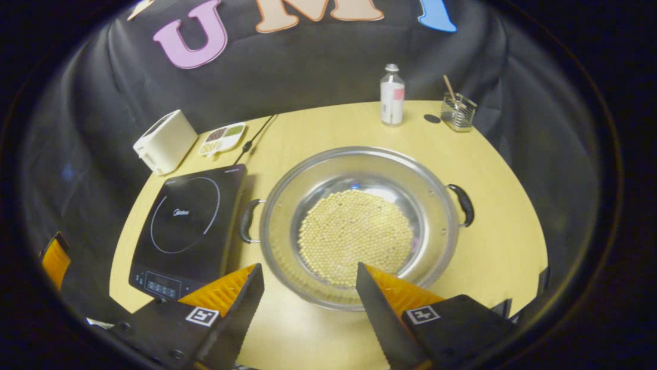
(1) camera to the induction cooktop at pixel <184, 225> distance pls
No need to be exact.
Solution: 11 in
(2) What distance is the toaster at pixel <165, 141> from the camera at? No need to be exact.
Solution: 17 in
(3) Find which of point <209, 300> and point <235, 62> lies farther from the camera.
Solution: point <235, 62>
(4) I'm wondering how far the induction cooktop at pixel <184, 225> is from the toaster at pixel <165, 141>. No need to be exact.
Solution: 15 in
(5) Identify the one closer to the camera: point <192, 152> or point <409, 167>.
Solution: point <409, 167>
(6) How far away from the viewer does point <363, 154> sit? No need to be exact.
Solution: 13 in
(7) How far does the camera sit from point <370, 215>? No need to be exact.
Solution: 13 in
